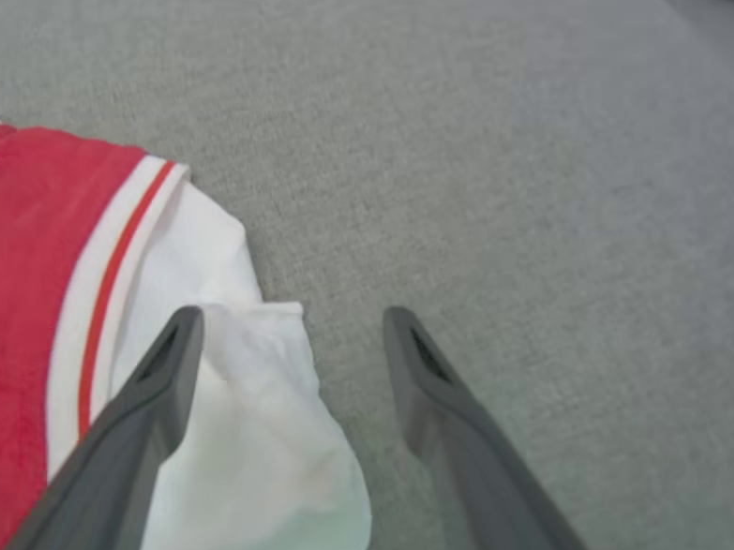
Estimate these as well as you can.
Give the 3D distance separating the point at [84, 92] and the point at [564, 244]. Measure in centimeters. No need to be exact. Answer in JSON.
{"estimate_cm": 19}
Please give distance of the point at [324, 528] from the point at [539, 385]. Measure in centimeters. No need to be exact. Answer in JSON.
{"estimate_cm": 7}
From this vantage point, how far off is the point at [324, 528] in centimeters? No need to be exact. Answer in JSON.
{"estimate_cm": 11}
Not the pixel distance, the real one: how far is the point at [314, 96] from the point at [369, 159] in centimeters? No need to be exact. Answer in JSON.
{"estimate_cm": 4}
